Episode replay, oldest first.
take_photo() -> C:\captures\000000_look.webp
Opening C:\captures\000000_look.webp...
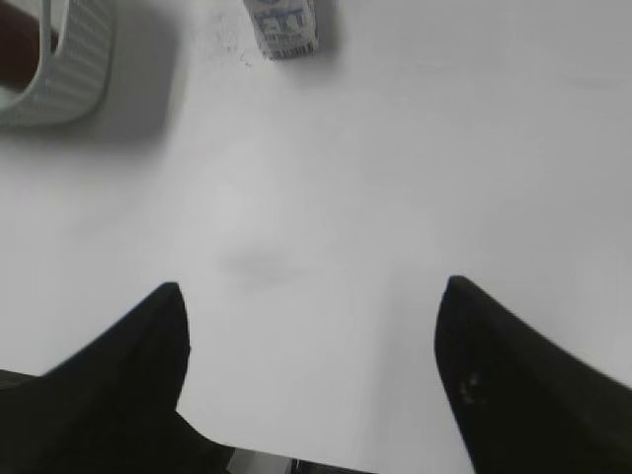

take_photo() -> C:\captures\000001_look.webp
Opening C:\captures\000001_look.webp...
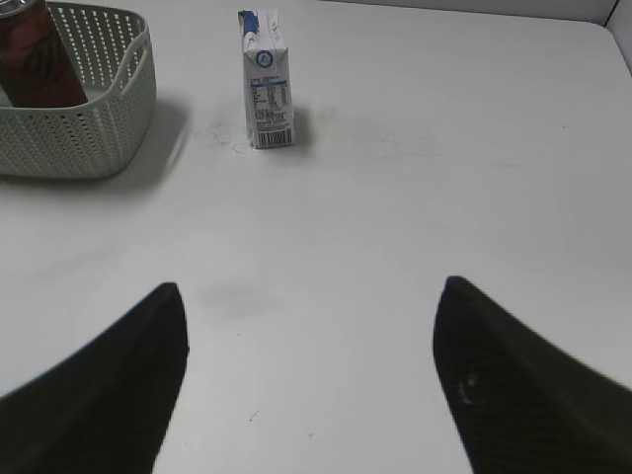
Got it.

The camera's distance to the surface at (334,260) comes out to 397 millimeters.
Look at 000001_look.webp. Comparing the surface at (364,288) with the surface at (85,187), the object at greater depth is the surface at (85,187).
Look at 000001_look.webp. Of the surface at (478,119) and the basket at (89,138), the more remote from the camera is the surface at (478,119).
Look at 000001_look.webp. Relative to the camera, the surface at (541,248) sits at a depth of 406 millimeters.
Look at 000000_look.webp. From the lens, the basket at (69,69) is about 323 millimeters away.
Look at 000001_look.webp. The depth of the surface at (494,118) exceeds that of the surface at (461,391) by 413 millimeters.
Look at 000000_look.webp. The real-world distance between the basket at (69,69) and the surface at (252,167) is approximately 140 millimeters.
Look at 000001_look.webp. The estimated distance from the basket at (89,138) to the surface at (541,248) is 388 millimeters.
